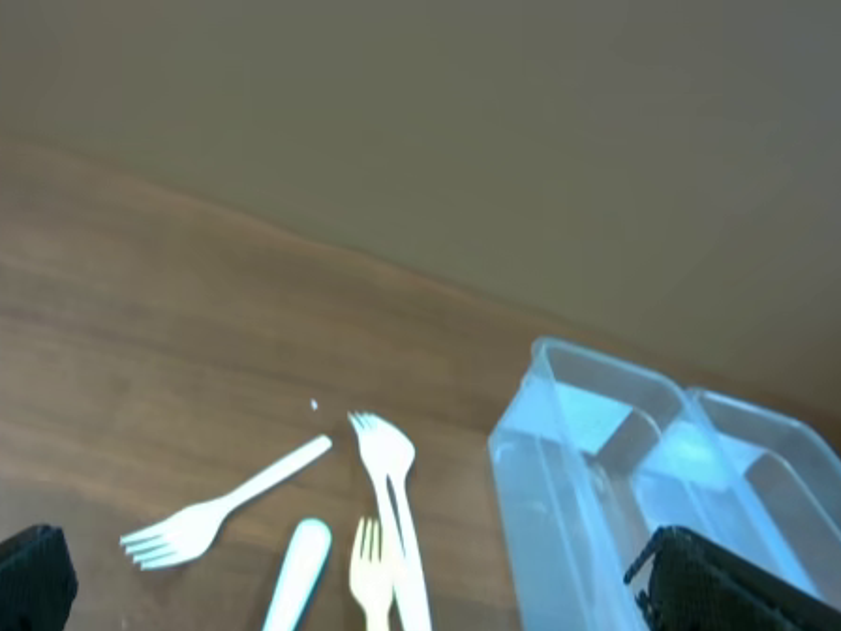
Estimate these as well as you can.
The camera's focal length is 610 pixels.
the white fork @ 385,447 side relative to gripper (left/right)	right
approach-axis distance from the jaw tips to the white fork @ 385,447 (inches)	11.0
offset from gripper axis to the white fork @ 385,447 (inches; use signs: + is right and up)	[0.6, -7.3]
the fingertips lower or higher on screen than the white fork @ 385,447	lower
